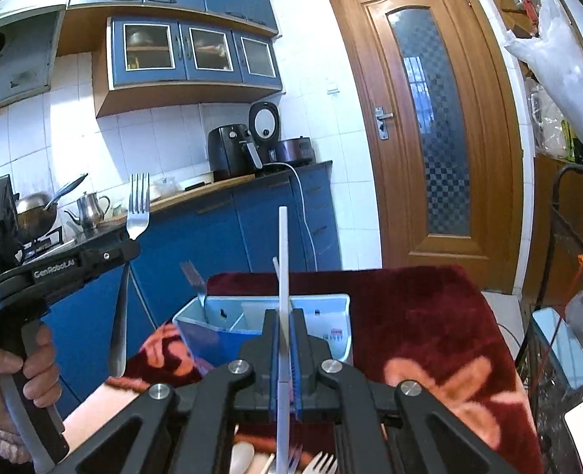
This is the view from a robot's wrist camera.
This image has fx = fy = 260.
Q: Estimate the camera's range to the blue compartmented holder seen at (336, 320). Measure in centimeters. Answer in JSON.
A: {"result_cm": 25.6}
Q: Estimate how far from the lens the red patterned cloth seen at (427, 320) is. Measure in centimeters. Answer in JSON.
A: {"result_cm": 32.6}
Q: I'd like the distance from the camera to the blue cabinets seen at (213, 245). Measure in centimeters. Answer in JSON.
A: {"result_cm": 91.5}
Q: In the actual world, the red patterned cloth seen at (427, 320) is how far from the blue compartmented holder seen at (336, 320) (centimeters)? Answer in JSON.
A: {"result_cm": 17.3}
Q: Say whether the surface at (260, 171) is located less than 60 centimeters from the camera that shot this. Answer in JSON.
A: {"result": false}
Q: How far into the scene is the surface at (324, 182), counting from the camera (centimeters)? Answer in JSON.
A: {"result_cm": 152.9}
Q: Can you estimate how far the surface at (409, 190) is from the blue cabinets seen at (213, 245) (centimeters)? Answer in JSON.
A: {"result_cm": 104.5}
